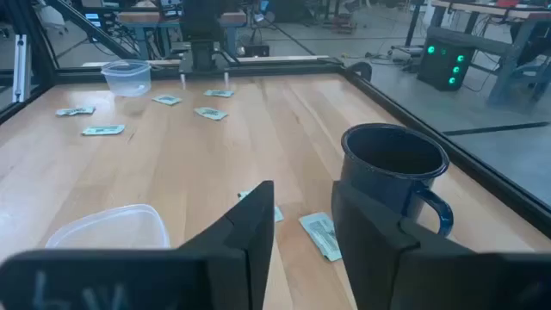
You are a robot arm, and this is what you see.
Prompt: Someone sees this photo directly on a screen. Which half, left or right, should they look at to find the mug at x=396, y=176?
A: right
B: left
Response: A

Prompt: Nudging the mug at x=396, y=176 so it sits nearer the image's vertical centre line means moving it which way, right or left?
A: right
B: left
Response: B

